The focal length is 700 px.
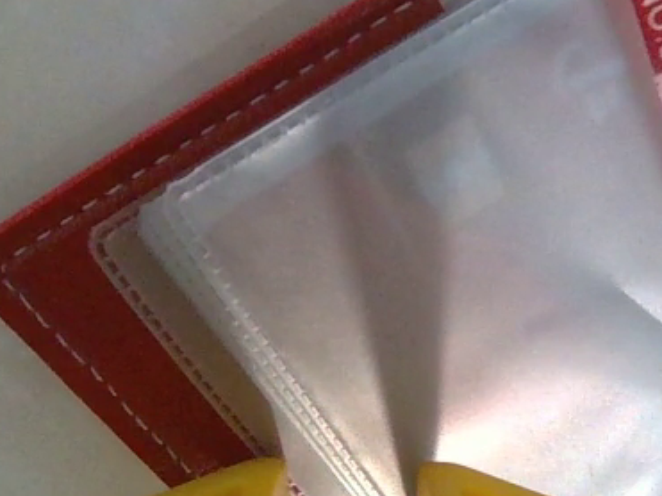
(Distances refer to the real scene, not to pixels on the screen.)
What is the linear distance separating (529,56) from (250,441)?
57 millimetres

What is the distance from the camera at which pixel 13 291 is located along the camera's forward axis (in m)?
0.08

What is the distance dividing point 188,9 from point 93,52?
0.035 feet

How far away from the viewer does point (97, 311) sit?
0.08 meters

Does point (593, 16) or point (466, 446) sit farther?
point (466, 446)

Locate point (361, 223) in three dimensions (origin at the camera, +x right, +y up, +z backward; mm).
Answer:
(3, 3, -78)

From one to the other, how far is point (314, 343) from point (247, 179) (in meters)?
0.02

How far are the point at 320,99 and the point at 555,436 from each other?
0.186 feet

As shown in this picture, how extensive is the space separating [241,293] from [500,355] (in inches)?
1.32

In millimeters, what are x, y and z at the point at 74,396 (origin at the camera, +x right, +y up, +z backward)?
(-32, -19, -89)

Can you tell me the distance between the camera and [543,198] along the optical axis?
8.0 cm

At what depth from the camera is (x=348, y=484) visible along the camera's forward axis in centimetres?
9.3

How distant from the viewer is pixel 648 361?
0.09 m

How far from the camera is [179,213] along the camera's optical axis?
75mm

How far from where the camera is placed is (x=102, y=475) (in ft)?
0.31

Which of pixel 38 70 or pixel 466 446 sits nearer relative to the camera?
pixel 38 70

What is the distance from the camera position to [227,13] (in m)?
0.07

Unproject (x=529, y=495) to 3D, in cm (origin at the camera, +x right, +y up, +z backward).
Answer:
(2.3, -2.8, -7.9)

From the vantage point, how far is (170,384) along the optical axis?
0.09 metres
